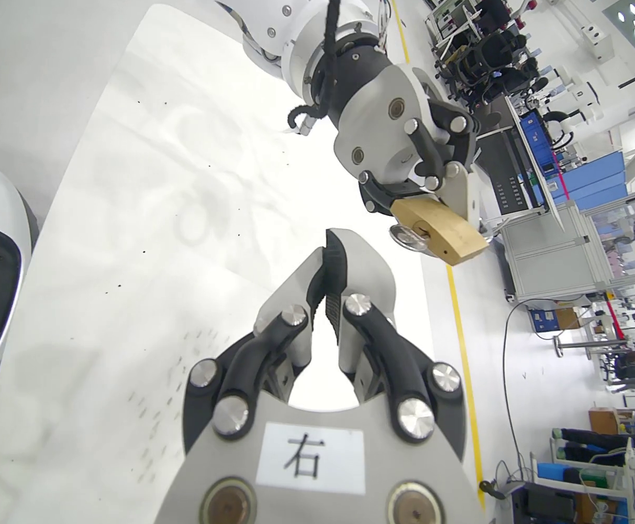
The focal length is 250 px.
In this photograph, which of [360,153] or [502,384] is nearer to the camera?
[360,153]

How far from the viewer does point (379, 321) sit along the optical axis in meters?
0.082

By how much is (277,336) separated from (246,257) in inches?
10.35

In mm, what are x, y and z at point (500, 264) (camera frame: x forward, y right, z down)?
(2878, 2150, 29)

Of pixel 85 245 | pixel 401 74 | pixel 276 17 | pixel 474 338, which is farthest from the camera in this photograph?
pixel 474 338

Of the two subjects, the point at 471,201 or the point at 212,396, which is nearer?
the point at 212,396

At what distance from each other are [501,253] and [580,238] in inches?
30.40

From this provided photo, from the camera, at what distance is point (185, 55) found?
0.350m

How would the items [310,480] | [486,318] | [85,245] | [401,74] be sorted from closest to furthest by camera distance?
[310,480] < [401,74] < [85,245] < [486,318]

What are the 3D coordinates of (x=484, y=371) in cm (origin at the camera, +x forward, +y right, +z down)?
(205.3, 137.2, 88.7)

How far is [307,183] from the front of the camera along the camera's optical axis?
1.390 feet

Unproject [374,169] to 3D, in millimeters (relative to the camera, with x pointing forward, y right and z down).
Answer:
(163, 40, -62)

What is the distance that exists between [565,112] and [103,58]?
16.176 feet

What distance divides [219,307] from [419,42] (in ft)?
16.065

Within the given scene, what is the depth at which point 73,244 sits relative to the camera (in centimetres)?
23.0

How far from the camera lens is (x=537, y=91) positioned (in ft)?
10.847

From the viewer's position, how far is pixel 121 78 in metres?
0.289

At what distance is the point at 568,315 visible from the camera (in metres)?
2.753

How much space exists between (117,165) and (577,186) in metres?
6.649

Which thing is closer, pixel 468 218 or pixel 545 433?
pixel 468 218

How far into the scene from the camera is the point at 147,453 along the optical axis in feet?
0.732

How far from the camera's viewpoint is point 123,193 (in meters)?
0.264

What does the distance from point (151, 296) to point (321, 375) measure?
23.2 cm
